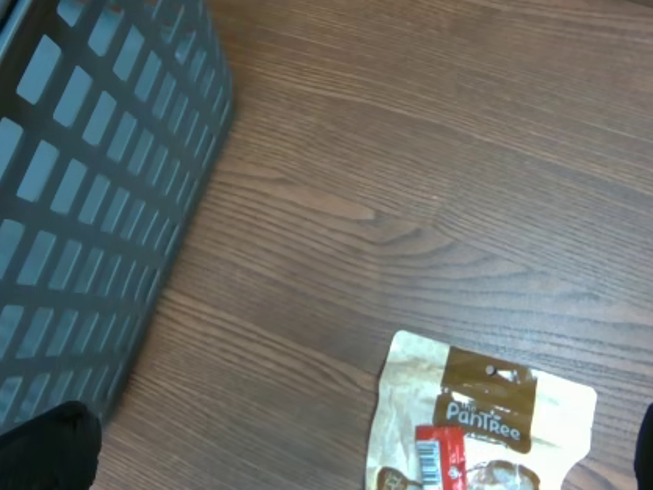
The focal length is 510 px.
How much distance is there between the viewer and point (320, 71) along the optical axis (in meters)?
0.449

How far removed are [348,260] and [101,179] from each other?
0.658 ft

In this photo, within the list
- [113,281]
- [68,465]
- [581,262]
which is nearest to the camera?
[68,465]

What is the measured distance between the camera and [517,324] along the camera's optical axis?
38.4 cm

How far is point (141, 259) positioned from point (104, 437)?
0.163 metres

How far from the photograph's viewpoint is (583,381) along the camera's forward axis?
370 millimetres

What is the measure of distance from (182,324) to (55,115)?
0.765ft

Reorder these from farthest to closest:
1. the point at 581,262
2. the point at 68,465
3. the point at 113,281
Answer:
1. the point at 581,262
2. the point at 113,281
3. the point at 68,465

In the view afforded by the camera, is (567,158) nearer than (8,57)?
No

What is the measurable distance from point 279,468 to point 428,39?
376 millimetres

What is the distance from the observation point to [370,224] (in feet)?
1.364

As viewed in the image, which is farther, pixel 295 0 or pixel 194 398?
pixel 295 0

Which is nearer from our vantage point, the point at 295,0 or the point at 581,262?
the point at 581,262

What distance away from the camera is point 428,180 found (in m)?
0.417

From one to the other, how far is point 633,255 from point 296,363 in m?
0.278

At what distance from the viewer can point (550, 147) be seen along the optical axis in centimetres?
40.8

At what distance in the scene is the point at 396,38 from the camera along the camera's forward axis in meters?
0.446

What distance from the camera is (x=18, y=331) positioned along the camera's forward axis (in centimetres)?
25.0

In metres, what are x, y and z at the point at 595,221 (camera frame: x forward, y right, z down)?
(0.391, 0.215, -0.019)

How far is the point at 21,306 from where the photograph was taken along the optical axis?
0.802ft

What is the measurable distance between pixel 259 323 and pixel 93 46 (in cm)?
24.0

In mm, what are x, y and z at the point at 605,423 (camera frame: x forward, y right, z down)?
(361, 207, 133)

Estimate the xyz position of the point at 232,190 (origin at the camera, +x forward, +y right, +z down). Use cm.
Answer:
(43.8, -7.9, -4.6)
